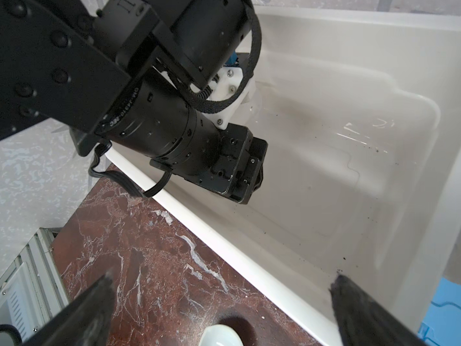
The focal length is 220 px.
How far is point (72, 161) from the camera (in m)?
0.526
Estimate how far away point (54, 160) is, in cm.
50.0
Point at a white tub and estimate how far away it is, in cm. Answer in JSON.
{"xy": [387, 92], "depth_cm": 24.3}
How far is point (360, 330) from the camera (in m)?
0.075
